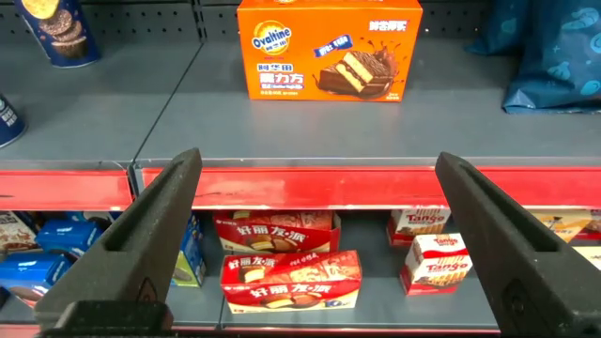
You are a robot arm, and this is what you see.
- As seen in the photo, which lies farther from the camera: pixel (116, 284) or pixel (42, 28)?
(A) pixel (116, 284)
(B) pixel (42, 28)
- B
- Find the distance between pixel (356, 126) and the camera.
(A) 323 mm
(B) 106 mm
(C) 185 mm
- A
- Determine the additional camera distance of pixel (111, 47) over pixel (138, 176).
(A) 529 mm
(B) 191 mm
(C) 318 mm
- B
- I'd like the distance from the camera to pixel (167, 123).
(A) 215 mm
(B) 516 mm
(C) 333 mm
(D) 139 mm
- C
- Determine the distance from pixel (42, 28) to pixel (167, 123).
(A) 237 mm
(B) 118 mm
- A
